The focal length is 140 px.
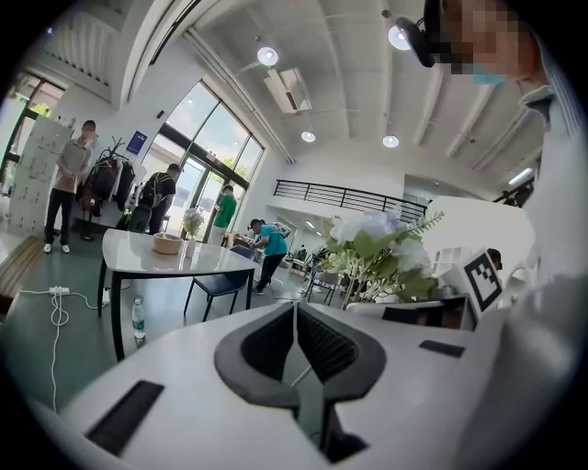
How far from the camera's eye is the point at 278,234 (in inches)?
87.50

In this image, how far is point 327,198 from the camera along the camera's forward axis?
5.247 m

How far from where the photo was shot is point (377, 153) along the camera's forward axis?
4.629 metres

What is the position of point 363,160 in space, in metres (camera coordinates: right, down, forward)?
(2.801, -3.013, 4.837)

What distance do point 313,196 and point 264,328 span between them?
18.584ft

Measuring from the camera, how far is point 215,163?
372.1 centimetres

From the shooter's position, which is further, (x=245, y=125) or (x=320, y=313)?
(x=245, y=125)

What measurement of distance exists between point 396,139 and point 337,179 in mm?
2570

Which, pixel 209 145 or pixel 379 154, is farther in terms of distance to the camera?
pixel 379 154

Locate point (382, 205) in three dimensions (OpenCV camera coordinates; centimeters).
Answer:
(327.9, -109.6, 454.2)

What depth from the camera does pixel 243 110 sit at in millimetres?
3437

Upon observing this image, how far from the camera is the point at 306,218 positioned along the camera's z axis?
18.314 feet

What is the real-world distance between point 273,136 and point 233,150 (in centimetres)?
164.5

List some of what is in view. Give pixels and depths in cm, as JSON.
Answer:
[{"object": "bowl", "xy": [167, 242], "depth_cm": 65.1}]

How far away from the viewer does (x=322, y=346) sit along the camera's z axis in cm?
7.1

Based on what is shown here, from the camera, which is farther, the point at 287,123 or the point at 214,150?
the point at 287,123

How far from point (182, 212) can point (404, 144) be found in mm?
7892

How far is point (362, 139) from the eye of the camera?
4790 mm
